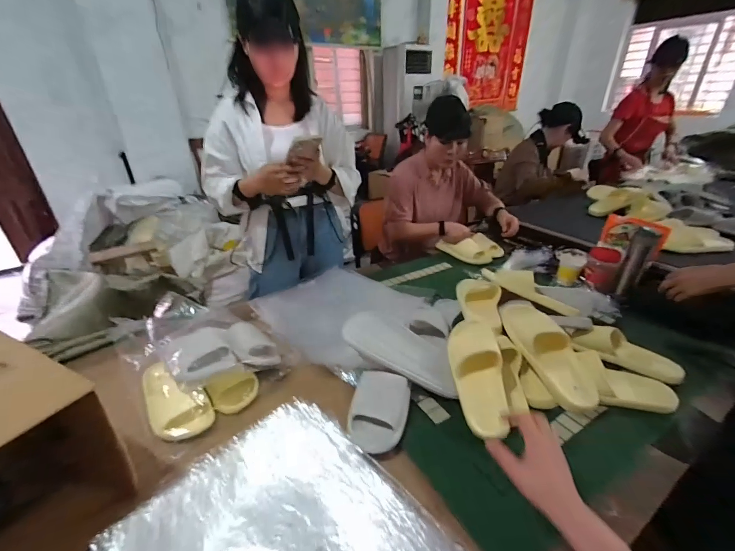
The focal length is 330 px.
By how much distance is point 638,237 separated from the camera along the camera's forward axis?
1154 mm

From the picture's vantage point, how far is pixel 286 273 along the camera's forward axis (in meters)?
1.235

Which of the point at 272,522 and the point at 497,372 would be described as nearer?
the point at 272,522

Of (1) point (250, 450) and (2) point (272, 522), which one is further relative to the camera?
(1) point (250, 450)

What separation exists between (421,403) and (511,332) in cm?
26.6

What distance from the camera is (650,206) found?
1684 millimetres

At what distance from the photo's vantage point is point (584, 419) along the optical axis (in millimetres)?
692

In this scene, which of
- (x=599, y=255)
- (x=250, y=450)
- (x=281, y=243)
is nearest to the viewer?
(x=250, y=450)

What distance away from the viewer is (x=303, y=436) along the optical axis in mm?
603

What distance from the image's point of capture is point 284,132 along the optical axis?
1.102 meters

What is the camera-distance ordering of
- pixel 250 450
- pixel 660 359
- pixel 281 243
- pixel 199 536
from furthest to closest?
pixel 281 243 > pixel 660 359 > pixel 250 450 > pixel 199 536

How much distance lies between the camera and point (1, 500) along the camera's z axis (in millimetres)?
507

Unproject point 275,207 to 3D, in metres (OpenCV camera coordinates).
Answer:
(-0.301, -0.222, 1.085)

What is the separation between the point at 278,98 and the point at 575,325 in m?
1.140

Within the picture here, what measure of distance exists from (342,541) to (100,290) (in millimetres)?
1009

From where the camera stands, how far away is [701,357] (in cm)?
89.4

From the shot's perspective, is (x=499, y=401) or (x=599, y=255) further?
(x=599, y=255)

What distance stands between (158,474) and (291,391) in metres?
0.286

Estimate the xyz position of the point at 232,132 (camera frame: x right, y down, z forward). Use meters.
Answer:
(-0.428, -0.452, 1.054)

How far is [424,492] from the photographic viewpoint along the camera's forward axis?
1.868ft

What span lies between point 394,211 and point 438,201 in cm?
29.7

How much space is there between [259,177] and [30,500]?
83.3 cm

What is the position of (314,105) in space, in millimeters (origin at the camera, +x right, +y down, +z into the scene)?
(-183, -587, 1146)
